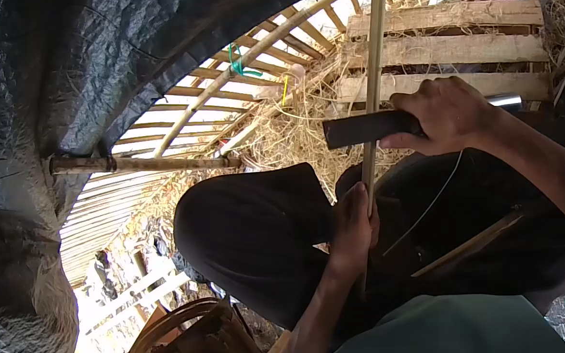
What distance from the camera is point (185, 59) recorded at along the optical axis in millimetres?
684

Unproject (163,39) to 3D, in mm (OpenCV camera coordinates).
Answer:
(-250, -263, 510)

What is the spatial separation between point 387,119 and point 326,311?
25.3cm

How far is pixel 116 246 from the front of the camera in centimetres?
237.8

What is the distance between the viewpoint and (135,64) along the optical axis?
539 mm

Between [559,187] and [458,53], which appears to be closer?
[559,187]

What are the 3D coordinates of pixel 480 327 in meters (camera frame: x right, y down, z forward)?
(0.194, 0.159, 0.223)

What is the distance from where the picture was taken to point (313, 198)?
0.54 metres

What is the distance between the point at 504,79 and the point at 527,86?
6.5 centimetres

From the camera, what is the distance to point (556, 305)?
35.8cm

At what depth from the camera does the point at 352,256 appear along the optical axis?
1.127 ft

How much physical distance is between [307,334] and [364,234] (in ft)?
0.53

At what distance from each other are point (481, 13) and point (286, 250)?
77.7cm

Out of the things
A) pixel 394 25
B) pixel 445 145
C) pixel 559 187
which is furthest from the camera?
pixel 394 25

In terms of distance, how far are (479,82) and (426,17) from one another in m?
0.26

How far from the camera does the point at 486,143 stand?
0.843ft

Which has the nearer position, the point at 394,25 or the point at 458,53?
the point at 458,53

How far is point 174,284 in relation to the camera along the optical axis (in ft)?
5.94

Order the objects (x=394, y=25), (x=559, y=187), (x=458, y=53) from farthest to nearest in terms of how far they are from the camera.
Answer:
(x=394, y=25), (x=458, y=53), (x=559, y=187)

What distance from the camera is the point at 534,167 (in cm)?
22.0

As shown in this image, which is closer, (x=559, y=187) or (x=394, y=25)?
(x=559, y=187)

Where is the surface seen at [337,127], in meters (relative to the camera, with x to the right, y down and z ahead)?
(0.060, -0.054, 0.322)

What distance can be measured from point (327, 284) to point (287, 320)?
0.09 m
